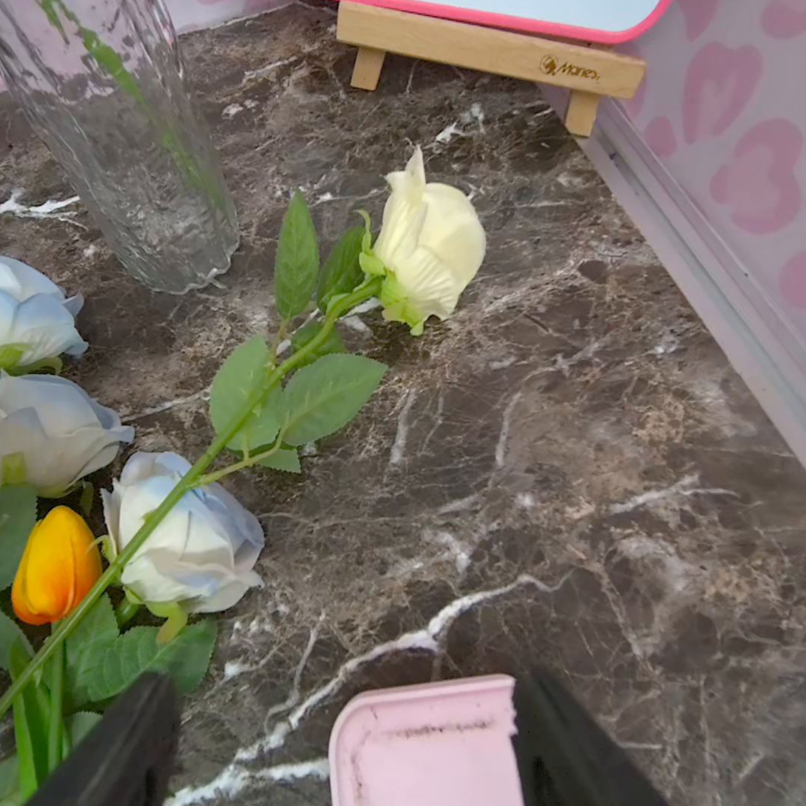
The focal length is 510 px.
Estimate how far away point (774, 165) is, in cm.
31.8
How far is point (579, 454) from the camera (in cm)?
26.0
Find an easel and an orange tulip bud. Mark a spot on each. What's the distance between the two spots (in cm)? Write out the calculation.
Easel: pixel (599, 74), depth: about 31.4 cm
Orange tulip bud: pixel (58, 575), depth: about 21.3 cm
Gap across the image: about 38.2 cm
Depth gap = 31.4 - 21.3 = 10.1 cm
Straight-line distance = sqrt(gap across the image^2 + depth gap^2) = sqrt(38.2^2 + 10.1^2) = 39.5 cm
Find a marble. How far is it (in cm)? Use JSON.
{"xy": [563, 506], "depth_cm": 25.1}
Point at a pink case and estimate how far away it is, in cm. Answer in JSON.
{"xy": [424, 762], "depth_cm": 18.9}
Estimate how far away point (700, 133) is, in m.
0.36
